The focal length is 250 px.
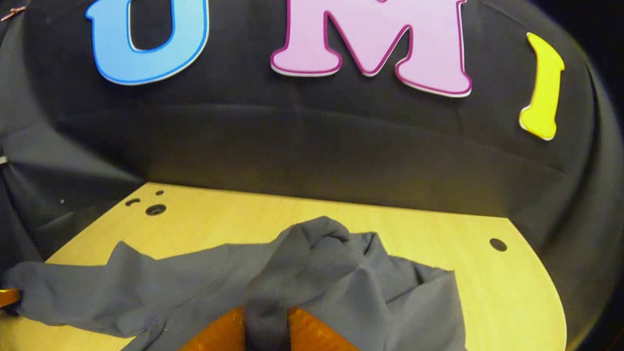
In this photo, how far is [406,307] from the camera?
0.906ft

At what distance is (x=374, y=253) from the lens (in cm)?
39.1

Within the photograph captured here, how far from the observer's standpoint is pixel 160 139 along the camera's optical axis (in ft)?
1.564

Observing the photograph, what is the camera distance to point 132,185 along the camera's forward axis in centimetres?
58.5

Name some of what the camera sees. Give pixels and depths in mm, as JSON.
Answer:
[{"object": "table", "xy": [244, 217], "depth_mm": 507}]

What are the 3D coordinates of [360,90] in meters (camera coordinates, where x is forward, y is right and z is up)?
(0.411, 0.092, 0.172)

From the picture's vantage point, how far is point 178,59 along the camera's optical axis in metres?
0.346

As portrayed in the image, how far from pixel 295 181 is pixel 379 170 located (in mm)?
191

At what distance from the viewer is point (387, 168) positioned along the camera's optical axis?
1.687 ft

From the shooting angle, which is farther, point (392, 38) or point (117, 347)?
point (392, 38)

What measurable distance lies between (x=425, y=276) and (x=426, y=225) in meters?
0.205

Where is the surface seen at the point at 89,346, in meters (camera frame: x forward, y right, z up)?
(0.137, -0.281, -0.255)

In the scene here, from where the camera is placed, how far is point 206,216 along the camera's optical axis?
498mm

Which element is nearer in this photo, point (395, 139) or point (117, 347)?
point (117, 347)

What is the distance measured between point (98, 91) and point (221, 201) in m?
0.444

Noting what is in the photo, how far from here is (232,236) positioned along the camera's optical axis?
439mm

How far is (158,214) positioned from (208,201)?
13.2cm
